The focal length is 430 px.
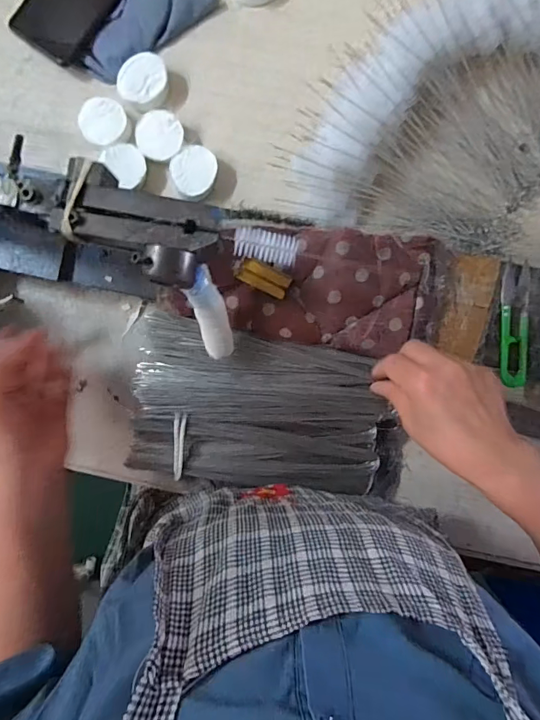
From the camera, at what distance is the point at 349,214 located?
0.430m

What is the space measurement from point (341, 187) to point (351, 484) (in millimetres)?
298

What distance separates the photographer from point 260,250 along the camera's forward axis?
0.307m

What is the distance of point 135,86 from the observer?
0.424 metres

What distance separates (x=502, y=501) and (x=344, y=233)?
245mm

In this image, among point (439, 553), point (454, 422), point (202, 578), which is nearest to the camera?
point (202, 578)

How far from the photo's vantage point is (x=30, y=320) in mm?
453

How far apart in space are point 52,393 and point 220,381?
152 millimetres

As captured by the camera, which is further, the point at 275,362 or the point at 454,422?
the point at 275,362

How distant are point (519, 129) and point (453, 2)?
13.3cm

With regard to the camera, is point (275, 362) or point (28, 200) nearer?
point (28, 200)

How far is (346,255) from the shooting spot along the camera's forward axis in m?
0.376

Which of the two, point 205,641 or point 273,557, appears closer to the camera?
point 205,641

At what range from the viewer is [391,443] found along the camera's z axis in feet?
1.444

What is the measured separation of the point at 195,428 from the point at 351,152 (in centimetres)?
30.3

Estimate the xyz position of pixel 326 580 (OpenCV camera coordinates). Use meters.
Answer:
(0.033, 0.129, 0.249)

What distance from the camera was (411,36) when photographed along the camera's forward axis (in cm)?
38.6

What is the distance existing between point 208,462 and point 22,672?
211mm

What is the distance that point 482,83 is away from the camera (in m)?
0.428

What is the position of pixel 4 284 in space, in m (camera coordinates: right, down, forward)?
(-0.280, -0.079, 0.450)

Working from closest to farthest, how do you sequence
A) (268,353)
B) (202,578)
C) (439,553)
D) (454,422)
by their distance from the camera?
(202,578) → (439,553) → (454,422) → (268,353)

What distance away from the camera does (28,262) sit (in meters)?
0.400

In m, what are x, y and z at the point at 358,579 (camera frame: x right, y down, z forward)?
(0.052, 0.129, 0.251)
